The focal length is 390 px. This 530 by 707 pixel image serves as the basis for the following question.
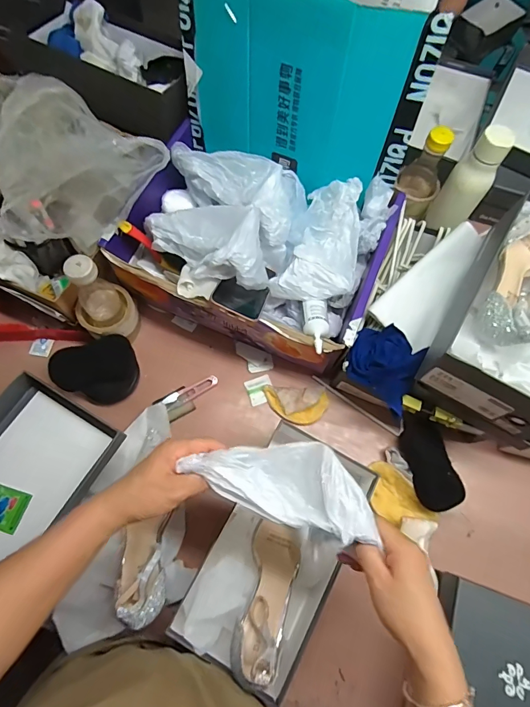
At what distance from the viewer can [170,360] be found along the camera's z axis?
676 mm

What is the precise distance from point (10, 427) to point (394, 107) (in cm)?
68.6

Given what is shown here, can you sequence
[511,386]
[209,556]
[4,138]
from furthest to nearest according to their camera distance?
[4,138]
[209,556]
[511,386]

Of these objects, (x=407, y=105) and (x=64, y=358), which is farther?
(x=64, y=358)

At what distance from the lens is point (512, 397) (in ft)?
1.44

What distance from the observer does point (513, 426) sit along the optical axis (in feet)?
1.56

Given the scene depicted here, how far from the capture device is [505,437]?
513 mm

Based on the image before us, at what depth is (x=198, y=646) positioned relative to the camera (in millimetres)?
451

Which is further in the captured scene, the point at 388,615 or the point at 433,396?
the point at 433,396

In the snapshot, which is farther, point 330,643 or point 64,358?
point 64,358

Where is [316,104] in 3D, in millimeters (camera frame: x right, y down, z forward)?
(73, -354, 549)

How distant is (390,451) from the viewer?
24.36 inches

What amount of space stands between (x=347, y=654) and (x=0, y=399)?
1.920ft

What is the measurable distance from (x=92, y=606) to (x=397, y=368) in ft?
1.76

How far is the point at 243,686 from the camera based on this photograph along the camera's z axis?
42.2 centimetres

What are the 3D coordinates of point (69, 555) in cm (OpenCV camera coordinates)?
(-17.5, 18.0, 34.5)

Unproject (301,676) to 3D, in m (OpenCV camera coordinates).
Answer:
(0.049, 0.431, 0.515)

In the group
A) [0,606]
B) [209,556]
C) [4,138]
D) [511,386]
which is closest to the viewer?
[0,606]

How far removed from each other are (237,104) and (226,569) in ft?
2.25

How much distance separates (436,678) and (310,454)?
0.671ft

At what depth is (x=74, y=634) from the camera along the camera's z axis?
50.7 centimetres

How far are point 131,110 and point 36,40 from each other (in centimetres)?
19.5

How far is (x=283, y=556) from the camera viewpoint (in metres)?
0.55
